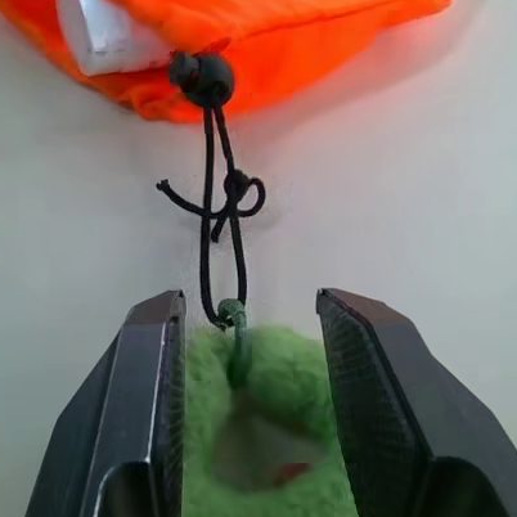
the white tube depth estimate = 16 cm
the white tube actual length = 4 cm
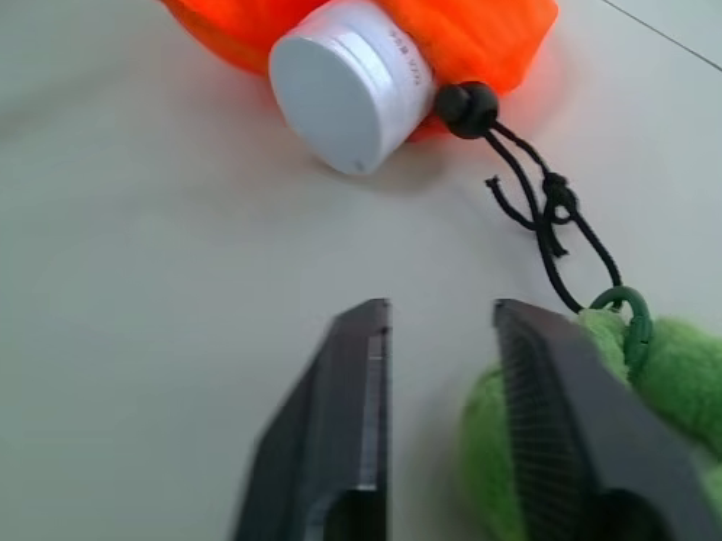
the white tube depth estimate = 15 cm
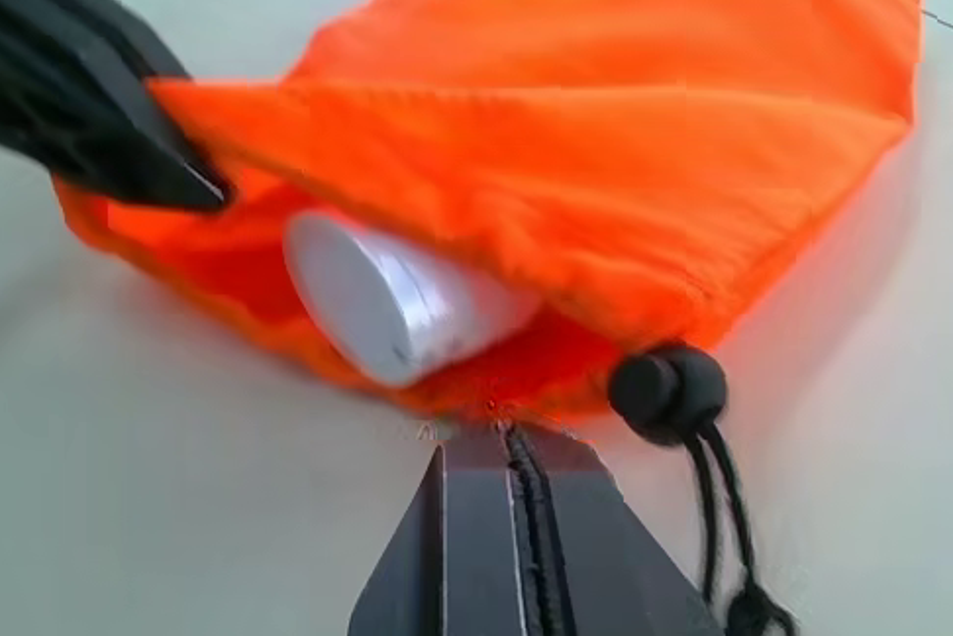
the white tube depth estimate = 13 cm
